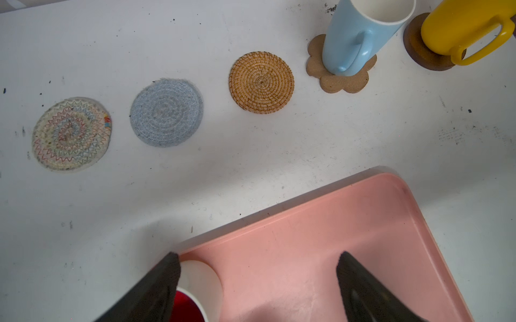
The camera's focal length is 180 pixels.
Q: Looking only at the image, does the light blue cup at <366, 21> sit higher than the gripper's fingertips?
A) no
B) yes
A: B
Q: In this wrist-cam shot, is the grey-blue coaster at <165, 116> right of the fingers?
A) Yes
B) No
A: B
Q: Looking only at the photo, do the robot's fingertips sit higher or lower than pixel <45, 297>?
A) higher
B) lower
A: A
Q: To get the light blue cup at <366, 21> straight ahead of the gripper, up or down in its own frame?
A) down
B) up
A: B
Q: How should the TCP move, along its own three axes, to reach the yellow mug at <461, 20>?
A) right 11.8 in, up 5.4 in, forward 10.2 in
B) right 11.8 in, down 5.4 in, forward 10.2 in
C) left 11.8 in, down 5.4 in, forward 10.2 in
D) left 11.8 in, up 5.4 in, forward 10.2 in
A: A
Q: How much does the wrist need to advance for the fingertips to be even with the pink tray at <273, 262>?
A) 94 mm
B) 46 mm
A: A
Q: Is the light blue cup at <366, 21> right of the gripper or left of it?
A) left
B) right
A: B
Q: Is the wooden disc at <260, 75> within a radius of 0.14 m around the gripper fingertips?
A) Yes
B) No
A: B
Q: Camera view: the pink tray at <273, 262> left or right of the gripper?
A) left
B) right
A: B
